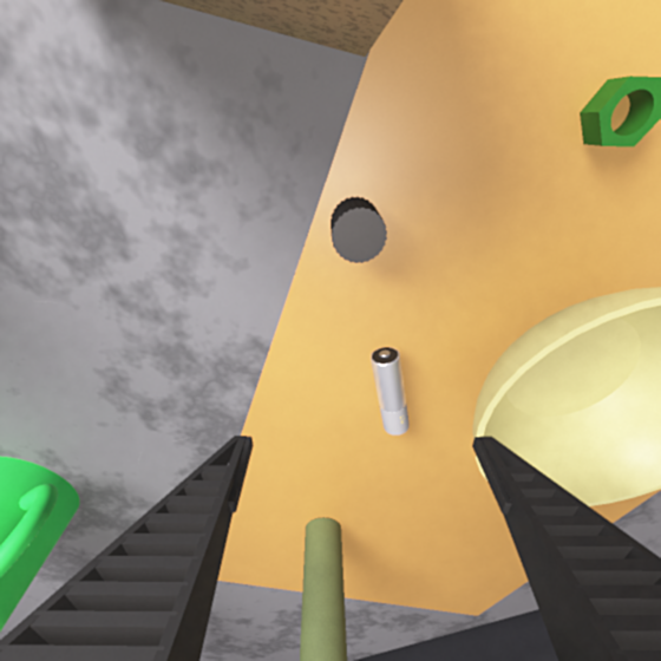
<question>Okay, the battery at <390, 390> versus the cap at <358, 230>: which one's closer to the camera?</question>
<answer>That's the cap.</answer>
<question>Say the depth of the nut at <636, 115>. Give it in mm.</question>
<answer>The depth is 115 mm.</answer>
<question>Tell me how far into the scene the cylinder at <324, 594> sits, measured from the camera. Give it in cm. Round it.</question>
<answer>Roughly 21 cm.</answer>
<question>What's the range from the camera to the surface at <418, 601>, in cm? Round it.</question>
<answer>Estimated at 33 cm.</answer>
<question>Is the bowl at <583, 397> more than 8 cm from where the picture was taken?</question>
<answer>Yep</answer>
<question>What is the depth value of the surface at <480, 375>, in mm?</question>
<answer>The surface at <480, 375> sits about 181 mm away.</answer>
